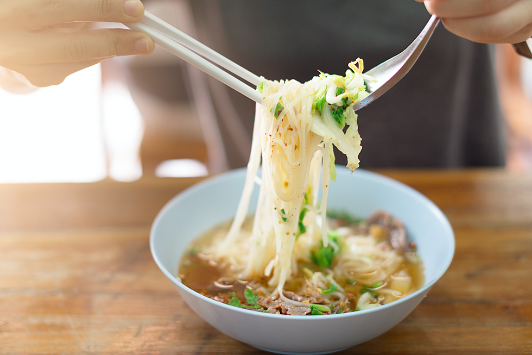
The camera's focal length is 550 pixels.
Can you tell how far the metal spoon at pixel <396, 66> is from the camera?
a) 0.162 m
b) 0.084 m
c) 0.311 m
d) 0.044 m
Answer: c
